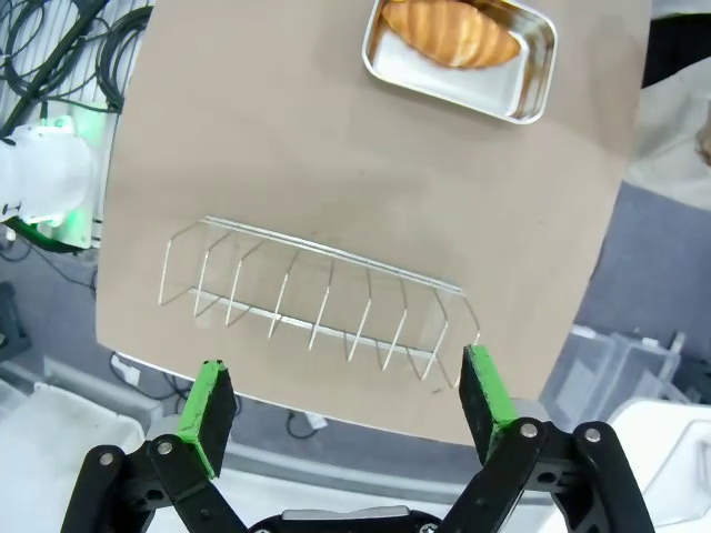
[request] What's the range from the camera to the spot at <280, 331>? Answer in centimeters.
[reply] 45.9 cm.
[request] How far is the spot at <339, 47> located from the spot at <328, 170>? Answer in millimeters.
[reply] 135 mm.
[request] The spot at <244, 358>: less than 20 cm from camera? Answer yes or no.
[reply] No.
